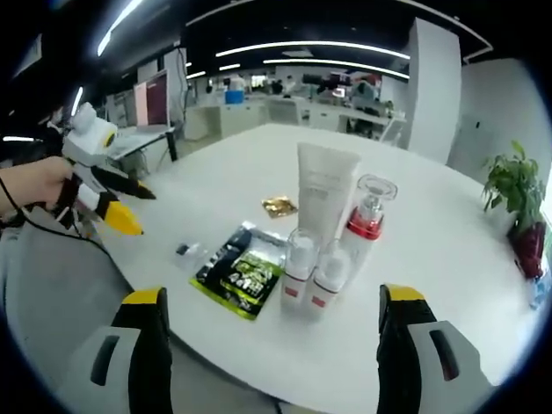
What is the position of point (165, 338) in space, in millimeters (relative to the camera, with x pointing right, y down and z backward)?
(-51, 62, -59)

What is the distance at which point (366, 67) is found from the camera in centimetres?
305.8

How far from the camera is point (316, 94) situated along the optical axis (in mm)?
3683

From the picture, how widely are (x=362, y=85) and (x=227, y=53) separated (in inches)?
135.80

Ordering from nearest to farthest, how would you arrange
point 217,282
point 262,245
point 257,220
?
1. point 217,282
2. point 262,245
3. point 257,220

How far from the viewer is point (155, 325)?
0.195 ft

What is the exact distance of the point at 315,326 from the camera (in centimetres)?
19.7

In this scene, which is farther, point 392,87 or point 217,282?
point 392,87

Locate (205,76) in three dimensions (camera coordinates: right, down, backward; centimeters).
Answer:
(-190.3, -354.6, -389.6)

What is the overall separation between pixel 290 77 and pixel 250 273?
4.83 metres

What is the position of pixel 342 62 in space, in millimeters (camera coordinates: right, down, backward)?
(1577, -3386, -3203)

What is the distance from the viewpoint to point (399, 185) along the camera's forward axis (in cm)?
51.0

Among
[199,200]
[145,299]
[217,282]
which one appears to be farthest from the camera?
[199,200]

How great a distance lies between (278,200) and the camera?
0.42 metres

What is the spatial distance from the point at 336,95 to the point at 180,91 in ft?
12.97

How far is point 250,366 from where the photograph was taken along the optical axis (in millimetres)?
153

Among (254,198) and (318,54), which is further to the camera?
(318,54)

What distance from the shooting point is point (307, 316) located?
0.21 metres

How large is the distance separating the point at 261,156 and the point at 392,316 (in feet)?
2.12

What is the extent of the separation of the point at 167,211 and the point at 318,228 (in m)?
0.36

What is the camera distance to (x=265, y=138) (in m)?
0.87

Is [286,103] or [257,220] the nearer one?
[257,220]

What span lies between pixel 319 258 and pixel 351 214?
0.06m
